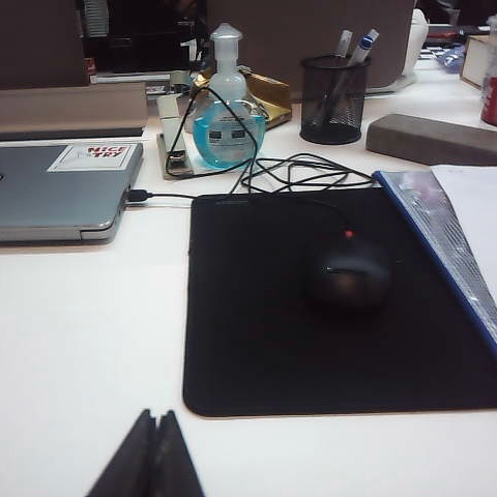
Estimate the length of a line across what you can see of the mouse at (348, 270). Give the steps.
True size ≈ 5.7 cm
Endpoints: (308, 270), (390, 270)
Size in the image = 390 − 308 = 82 px
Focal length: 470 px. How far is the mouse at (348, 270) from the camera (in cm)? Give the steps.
Distance from the camera = focal length × true size ÷ size in the image = 470 × 5.7 ÷ 82 = 32.7 cm
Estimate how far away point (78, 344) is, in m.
0.325
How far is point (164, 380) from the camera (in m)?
0.293
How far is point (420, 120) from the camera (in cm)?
59.5
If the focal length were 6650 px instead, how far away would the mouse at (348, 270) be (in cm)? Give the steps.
Distance from the camera = focal length × true size ÷ size in the image = 6650 × 5.7 ÷ 82 = 462.3 cm
